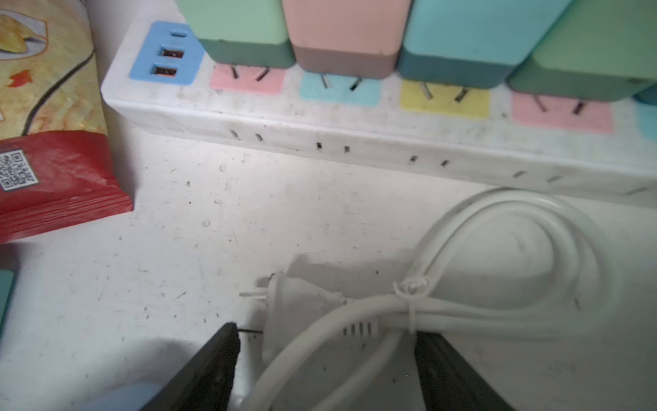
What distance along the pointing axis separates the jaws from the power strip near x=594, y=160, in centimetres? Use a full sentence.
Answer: The remaining forward travel before the fingers are even with the power strip near x=594, y=160 is 1.7 cm.
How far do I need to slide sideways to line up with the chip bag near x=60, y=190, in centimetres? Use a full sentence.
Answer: Compared with the fingertips, the chip bag near x=60, y=190 sits off to the side by 13.0 cm left.
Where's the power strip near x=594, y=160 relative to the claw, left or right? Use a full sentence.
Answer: In the photo, the power strip near x=594, y=160 is found to the right of the gripper.
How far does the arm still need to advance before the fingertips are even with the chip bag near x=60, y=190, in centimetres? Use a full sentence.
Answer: Looking down the gripper's axis, the fingertips are behind the chip bag near x=60, y=190 by 4.3 cm.
